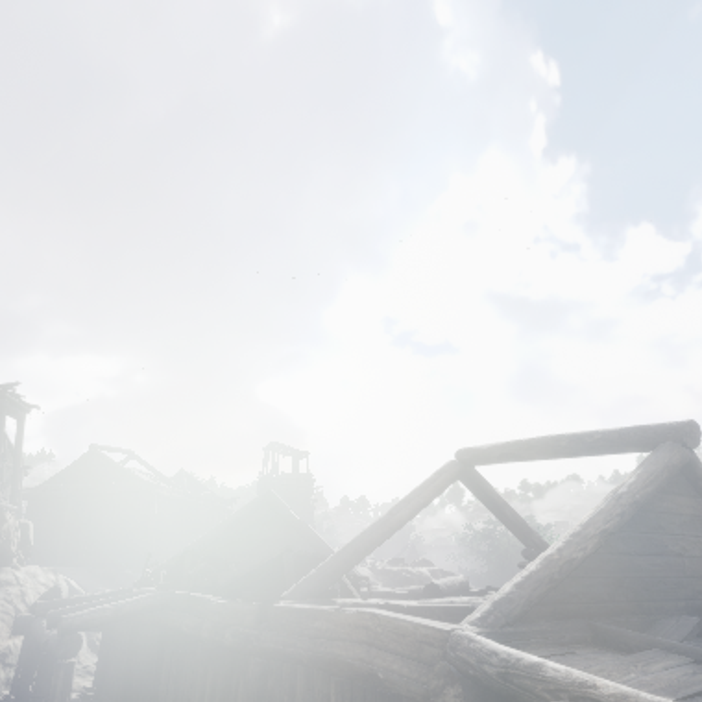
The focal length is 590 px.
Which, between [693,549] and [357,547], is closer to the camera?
[693,549]

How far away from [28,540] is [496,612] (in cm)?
2206

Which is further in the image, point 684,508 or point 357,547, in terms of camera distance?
point 357,547

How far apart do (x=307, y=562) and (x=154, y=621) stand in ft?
14.8

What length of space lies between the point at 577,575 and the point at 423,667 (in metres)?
2.44

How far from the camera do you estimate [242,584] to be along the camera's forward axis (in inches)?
478

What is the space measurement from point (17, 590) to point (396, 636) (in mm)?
18892

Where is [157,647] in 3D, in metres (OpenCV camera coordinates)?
(-4.42, 6.75, 12.61)

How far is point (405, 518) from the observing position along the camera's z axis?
1183 centimetres

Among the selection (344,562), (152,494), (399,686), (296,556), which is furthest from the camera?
(152,494)

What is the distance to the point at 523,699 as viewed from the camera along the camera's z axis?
5.26 metres

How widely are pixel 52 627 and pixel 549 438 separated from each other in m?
12.3

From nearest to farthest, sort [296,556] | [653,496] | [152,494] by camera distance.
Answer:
[653,496] → [296,556] → [152,494]

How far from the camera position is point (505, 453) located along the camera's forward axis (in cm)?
1211

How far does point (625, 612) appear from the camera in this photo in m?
7.94

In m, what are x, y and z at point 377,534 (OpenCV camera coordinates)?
(0.48, 3.61, 11.35)

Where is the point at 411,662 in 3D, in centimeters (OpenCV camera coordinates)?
(66, 356, 655)

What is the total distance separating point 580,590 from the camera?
24.6 feet

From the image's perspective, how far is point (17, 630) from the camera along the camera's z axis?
16411 millimetres

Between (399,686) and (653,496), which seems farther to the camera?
(653,496)

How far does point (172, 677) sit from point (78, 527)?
3091 centimetres

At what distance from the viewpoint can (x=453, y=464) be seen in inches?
516

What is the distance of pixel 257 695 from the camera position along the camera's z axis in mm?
8954
